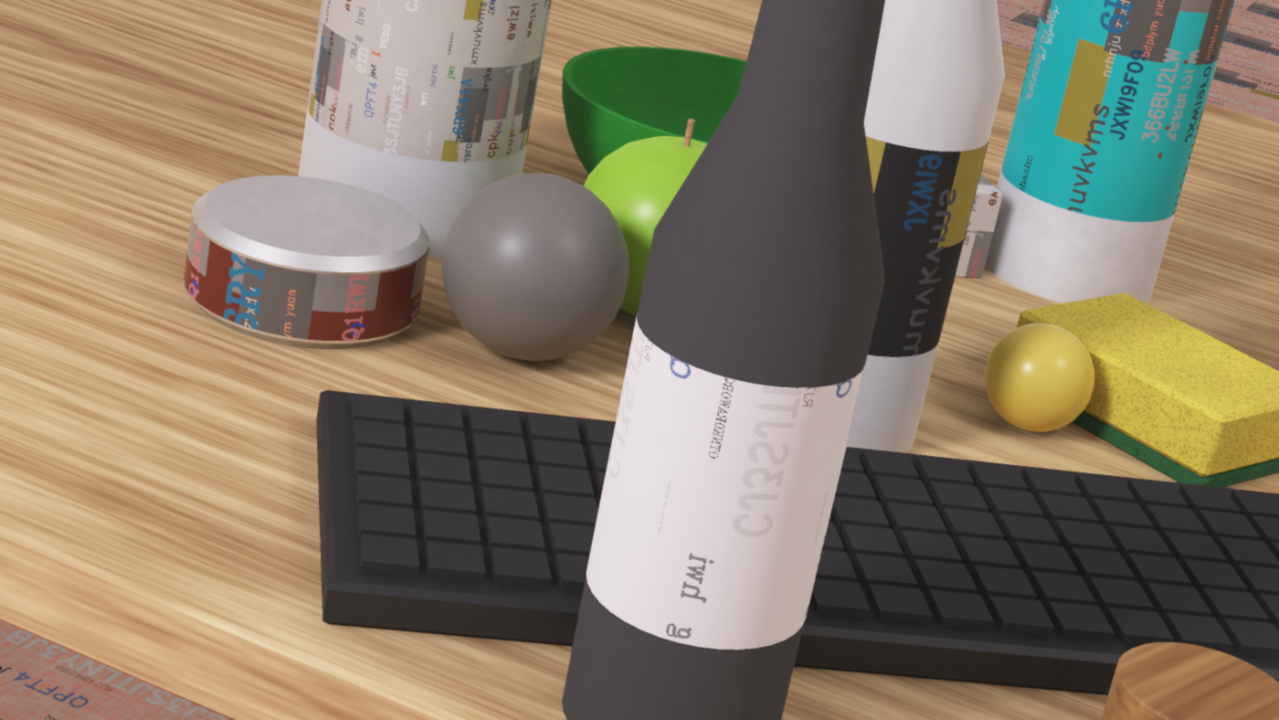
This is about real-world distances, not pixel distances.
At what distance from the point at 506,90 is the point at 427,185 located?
0.05 metres

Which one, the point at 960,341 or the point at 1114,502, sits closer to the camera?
the point at 1114,502

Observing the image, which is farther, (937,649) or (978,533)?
(978,533)

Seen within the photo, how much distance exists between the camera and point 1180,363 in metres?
0.92

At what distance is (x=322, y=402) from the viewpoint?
80.1cm

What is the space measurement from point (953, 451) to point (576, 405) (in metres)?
0.14

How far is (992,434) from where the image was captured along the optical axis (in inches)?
35.78

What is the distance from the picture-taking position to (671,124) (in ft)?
3.62

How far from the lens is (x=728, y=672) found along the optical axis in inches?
25.49

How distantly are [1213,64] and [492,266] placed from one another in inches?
13.67

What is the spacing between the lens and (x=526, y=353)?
34.40 inches

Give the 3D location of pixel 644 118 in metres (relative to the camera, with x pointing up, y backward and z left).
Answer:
(0.106, -1.098, -0.002)

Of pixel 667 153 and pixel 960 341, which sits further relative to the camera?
pixel 960 341

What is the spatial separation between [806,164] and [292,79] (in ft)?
1.90

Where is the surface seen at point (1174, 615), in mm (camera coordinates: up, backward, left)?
(-78, -762, -163)

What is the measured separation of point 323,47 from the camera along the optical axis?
0.96m

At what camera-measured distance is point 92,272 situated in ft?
2.94
